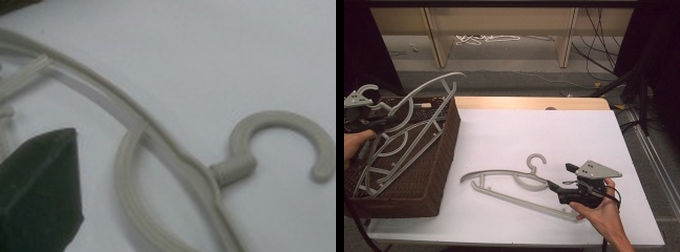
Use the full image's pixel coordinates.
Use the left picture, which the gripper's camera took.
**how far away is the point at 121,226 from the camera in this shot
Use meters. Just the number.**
0.222

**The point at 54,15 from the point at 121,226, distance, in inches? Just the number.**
9.2

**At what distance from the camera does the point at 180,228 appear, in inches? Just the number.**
8.6

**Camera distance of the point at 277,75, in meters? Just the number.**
0.303

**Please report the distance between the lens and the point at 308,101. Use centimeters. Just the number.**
28.1

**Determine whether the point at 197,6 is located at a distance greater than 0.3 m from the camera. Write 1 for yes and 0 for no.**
1

